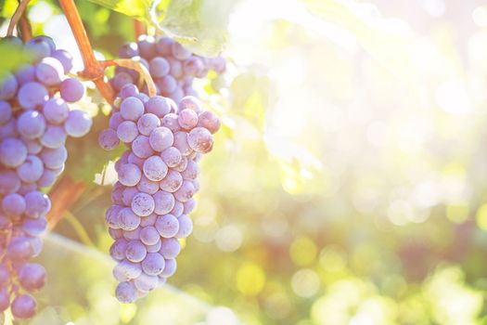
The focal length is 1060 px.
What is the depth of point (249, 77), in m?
0.971
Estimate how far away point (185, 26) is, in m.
0.730
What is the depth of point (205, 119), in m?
0.714
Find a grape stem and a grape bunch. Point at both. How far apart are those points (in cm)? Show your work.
Grape stem: pixel (136, 68), depth ≈ 74.4 cm
Grape bunch: pixel (154, 184), depth ≈ 72.2 cm
Gap in the image plane ≈ 8.2 cm
Depth gap = 74.4 − 72.2 = 2.2 cm
Distance = √(gap in the image plane² + depth gap²) = √(8.2² + 2.2²) = 8.5 cm
